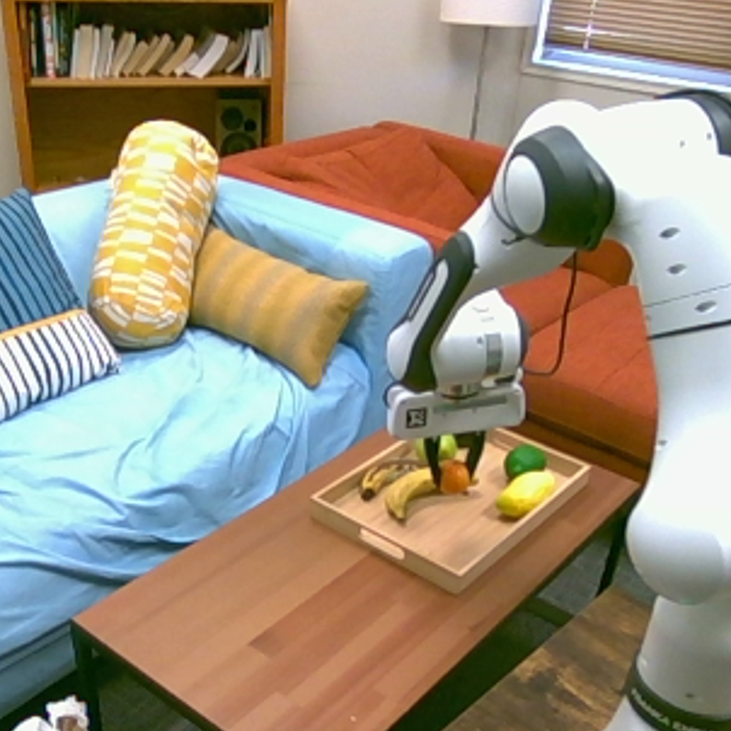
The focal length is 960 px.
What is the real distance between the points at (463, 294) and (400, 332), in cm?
13.8
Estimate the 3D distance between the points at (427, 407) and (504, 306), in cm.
20.5
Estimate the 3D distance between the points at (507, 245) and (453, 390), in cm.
33.4
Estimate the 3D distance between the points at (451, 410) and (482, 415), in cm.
4.9
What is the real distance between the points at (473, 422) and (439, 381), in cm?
21.0
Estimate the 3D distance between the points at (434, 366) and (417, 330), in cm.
5.2
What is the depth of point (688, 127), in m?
0.82
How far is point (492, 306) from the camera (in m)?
1.22
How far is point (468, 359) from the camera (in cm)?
119.7
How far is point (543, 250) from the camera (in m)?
1.01
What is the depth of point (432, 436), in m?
1.41
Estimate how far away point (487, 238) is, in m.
1.03
